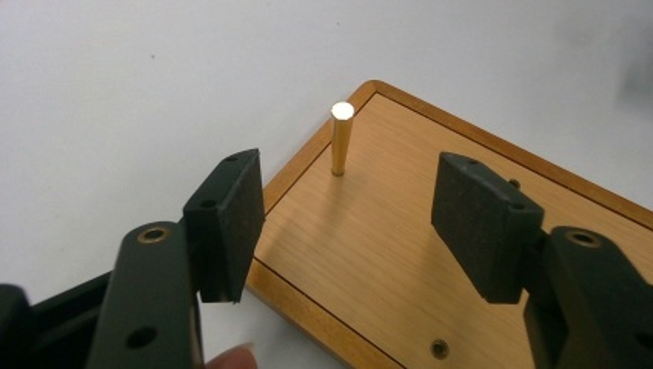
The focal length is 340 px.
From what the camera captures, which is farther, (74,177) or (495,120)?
(495,120)

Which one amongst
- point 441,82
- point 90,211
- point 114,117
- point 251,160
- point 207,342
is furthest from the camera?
point 441,82

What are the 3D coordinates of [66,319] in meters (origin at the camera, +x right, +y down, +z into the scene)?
(-0.048, 0.025, 0.062)

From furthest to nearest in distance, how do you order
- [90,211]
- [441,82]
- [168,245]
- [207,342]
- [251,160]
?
1. [441,82]
2. [90,211]
3. [207,342]
4. [251,160]
5. [168,245]

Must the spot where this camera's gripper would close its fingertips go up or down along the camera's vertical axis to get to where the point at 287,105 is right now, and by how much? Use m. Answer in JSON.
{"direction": "up", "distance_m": 0.053}

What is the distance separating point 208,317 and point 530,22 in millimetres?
289

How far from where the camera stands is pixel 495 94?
0.204 meters

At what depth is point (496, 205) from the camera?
0.254 ft

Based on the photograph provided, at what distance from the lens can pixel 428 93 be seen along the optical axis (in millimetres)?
203

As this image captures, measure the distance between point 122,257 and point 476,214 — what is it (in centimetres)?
8.1

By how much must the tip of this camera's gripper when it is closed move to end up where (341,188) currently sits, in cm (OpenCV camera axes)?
(-0.4, -0.6, 2.7)

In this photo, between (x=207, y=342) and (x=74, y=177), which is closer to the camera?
(x=207, y=342)

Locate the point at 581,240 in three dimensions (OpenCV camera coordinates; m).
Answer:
(0.053, 0.012, 0.068)

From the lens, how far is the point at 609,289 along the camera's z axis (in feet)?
0.183

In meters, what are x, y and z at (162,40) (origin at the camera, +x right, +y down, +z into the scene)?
(-0.109, -0.096, 0.220)

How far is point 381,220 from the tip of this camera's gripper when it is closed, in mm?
24

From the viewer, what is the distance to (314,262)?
12.4 cm

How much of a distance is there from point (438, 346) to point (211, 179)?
0.090 metres

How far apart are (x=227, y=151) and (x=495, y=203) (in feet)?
0.443

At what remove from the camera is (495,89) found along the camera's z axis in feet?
0.678

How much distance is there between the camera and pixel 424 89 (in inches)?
8.03

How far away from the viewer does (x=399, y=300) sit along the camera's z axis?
117 millimetres

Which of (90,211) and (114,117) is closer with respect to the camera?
(90,211)

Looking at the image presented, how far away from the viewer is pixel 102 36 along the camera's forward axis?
0.221 metres

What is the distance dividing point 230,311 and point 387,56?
17.8 cm

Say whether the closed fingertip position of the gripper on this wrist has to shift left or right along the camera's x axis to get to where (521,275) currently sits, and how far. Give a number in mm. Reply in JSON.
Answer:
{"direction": "right", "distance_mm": 35}

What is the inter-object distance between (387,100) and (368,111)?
0.012m
